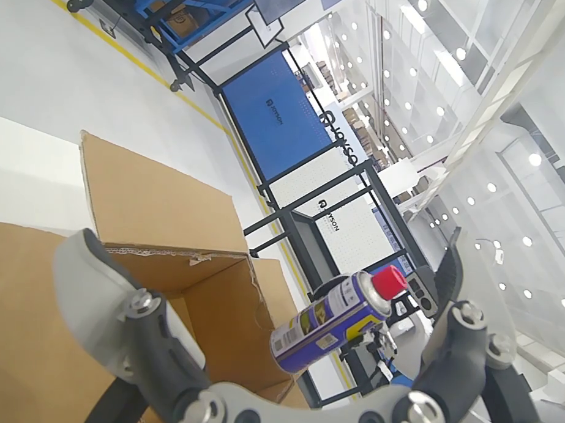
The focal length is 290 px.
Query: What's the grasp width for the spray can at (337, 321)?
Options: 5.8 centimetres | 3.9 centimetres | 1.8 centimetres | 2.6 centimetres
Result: 5.8 centimetres
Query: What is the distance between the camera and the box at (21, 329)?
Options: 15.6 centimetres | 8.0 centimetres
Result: 15.6 centimetres
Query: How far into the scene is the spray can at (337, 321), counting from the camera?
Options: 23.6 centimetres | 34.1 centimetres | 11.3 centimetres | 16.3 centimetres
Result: 34.1 centimetres
